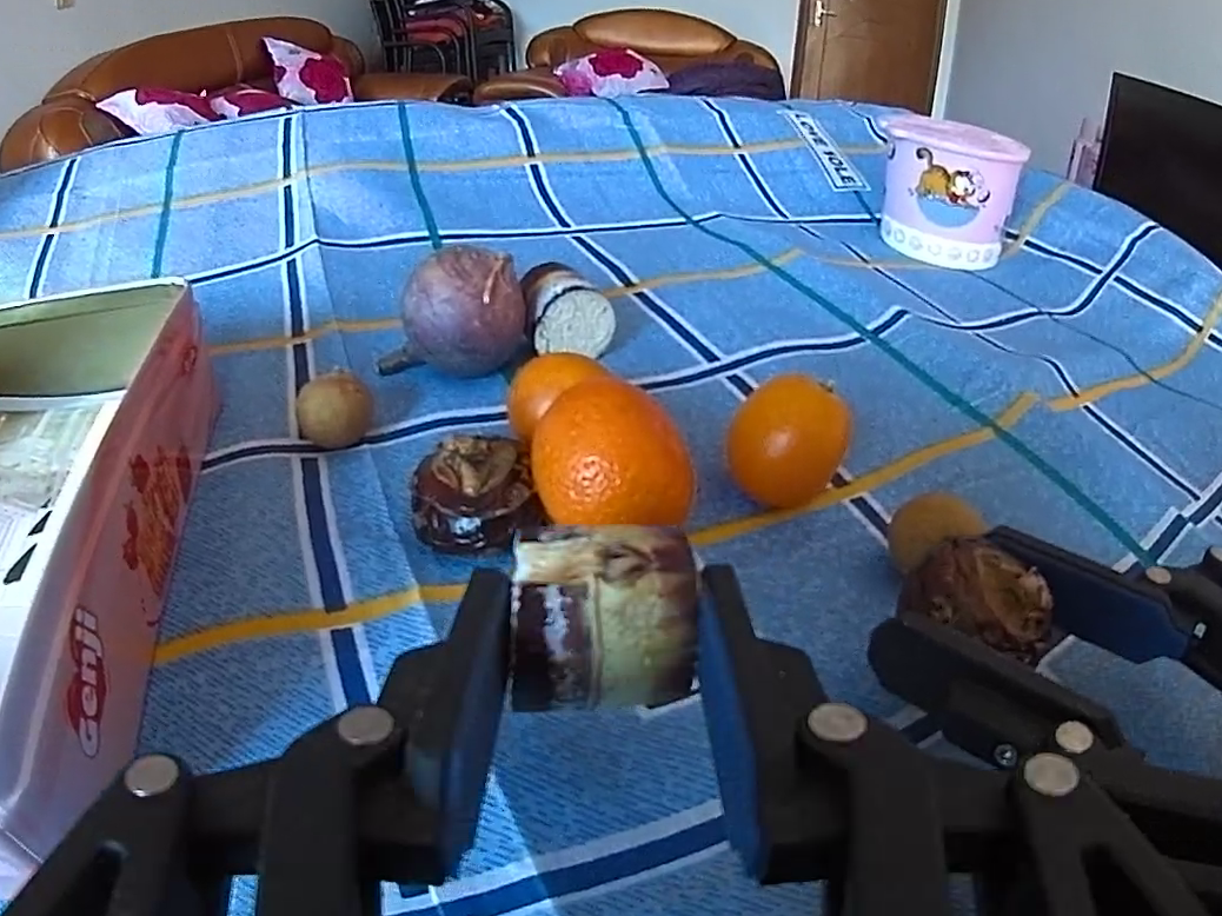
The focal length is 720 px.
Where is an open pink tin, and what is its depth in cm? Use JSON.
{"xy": [91, 637], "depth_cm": 11.6}
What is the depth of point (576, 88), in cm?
319.8
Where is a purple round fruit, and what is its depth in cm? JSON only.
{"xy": [462, 314], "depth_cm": 24.0}
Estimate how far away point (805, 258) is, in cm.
36.1
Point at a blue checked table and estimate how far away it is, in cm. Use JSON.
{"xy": [1033, 356], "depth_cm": 29.5}
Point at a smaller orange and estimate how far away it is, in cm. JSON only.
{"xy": [789, 439], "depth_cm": 19.7}
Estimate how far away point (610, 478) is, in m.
0.17
